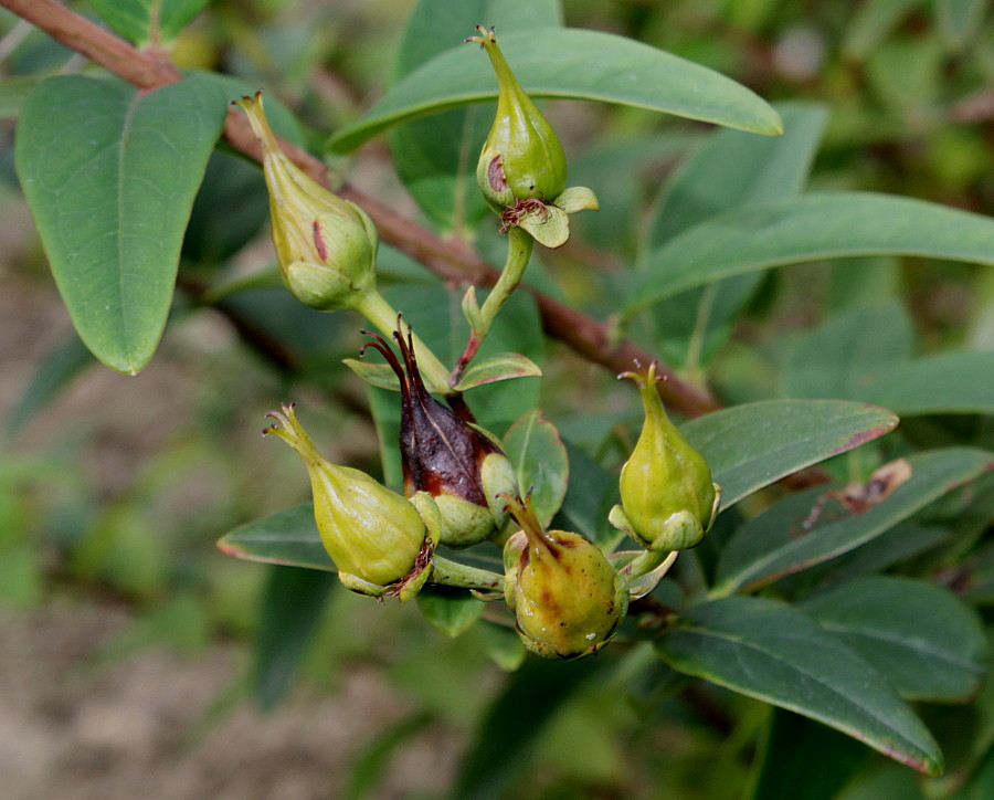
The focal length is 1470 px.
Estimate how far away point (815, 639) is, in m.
0.135
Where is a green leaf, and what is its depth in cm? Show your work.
Position in the image: (567, 79)
Endpoints: (328, 141), (775, 112)
Size in the image = sqrt((775 - 328)^2 + (141 - 112)^2) = 448 px
Real size ≈ 4.4 cm
Distance from the camera = focal length * real size / size in the image = 1470 * 4.4 / 448 = 14.4 cm
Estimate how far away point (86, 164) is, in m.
0.139
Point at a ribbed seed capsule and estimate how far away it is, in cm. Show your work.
Position in the image: (446, 455)
Endpoints: (376, 334), (490, 535)
Size in the image = sqrt((490 - 376)^2 + (535 - 334)^2) = 231 px
Real size ≈ 2.0 cm
Distance from the camera = focal length * real size / size in the image = 1470 * 2.0 / 231 = 12.7 cm
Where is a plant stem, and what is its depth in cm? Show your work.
Position in the image: (497, 295)
Endpoints: (453, 385), (527, 232)
Size in the image = sqrt((527 - 453)^2 + (385 - 232)^2) = 170 px
Real size ≈ 1.5 cm
Distance from the camera = focal length * real size / size in the image = 1470 * 1.5 / 170 = 13.0 cm
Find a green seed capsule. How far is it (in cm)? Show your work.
Position in the image: (313, 228)
Endpoints: (244, 97), (352, 307)
Size in the image = sqrt((352 - 244)^2 + (307 - 97)^2) = 236 px
Real size ≈ 2.1 cm
Distance from the camera = focal length * real size / size in the image = 1470 * 2.1 / 236 = 13.1 cm
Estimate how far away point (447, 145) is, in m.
0.180
